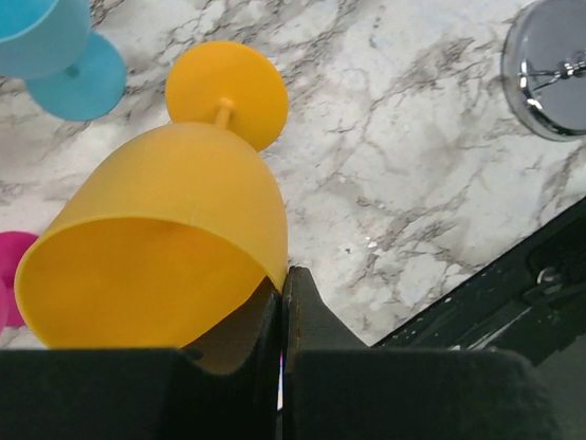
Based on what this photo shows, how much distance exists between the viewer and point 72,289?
0.136 metres

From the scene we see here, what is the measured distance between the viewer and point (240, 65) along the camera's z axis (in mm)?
241

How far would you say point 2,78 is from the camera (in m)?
0.325

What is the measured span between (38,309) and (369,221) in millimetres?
303

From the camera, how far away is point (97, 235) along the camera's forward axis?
0.142 m

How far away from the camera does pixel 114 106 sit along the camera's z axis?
341 mm

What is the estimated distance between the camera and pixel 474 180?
1.350ft

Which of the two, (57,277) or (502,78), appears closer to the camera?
(57,277)

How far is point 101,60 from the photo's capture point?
336 mm

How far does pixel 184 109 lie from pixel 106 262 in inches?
5.32

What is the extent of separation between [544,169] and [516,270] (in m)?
0.111

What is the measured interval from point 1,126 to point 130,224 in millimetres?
249

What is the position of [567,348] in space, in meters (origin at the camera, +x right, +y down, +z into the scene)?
(0.298, 0.140, 0.435)

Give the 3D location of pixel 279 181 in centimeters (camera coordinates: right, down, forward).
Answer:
(-1.1, -3.4, 37.0)

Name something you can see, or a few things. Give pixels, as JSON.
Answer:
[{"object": "blue glass", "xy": [18, 18]}, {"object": "orange plastic wine glass", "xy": [166, 240]}]

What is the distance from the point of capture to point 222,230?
11.1 centimetres

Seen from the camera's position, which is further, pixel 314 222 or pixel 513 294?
pixel 513 294

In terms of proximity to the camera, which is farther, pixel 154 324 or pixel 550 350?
pixel 550 350
